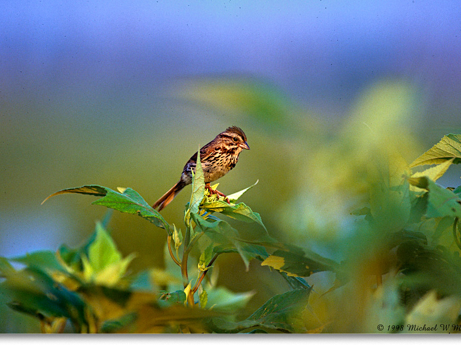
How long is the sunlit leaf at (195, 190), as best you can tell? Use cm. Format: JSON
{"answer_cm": 9.6}

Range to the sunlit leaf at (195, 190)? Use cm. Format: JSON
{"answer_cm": 80.9}

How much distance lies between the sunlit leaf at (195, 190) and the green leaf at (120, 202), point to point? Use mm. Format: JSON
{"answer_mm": 97}

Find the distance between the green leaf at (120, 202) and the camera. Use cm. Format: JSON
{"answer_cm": 81.6}

